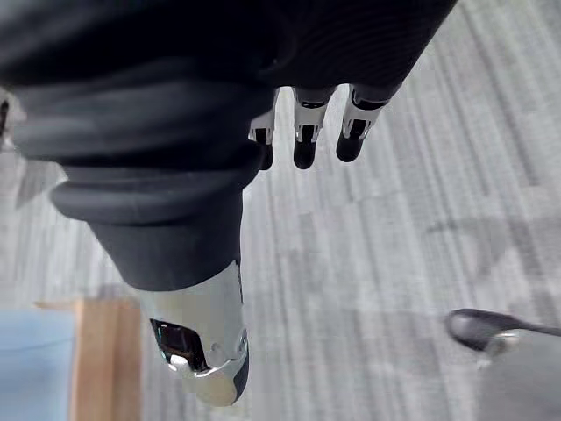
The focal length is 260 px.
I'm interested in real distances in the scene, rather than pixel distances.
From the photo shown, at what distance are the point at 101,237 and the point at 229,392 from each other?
10.2cm

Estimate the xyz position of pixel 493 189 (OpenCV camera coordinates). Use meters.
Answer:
(0.432, -0.060, 0.522)

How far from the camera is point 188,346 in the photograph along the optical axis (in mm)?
91

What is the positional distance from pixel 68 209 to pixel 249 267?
72.0 cm

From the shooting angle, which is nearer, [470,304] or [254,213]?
[470,304]

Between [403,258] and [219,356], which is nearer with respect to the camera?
[219,356]

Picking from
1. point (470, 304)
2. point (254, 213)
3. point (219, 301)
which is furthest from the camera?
point (254, 213)

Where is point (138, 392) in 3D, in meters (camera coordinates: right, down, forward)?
(-0.447, 0.566, 0.873)

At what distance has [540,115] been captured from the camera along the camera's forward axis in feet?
1.666

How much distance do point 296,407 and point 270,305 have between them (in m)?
0.236

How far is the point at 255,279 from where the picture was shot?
2.457 ft

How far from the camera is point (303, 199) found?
0.720 m

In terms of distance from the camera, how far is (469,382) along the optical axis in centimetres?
47.9

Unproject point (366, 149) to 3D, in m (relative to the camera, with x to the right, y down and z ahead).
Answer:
(0.230, -0.175, 0.658)

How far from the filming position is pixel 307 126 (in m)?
0.163

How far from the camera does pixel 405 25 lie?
0.062 metres

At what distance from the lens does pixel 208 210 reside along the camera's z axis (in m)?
0.062

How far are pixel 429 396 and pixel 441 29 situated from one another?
816 mm

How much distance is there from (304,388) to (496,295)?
1.453 ft

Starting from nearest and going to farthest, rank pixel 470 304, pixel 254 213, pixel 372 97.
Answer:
1. pixel 372 97
2. pixel 470 304
3. pixel 254 213

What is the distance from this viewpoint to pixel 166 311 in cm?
7.7

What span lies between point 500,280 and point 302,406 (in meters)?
0.492

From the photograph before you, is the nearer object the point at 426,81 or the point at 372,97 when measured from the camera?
the point at 372,97
